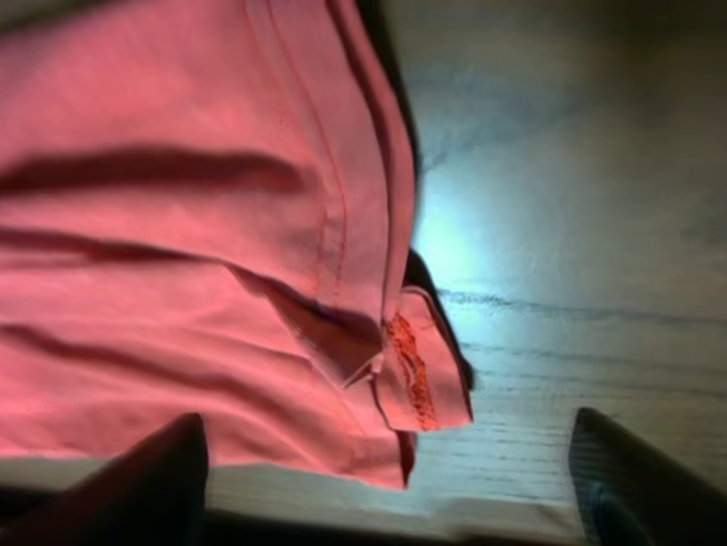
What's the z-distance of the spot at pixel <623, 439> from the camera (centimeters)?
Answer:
8 cm
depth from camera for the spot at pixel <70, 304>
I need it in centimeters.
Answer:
16 cm
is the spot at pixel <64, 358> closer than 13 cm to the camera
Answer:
Nope
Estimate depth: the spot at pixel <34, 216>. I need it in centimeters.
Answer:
15 cm
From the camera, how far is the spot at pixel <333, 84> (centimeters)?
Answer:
12 cm
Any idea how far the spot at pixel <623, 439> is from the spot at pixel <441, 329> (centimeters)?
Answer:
8 cm
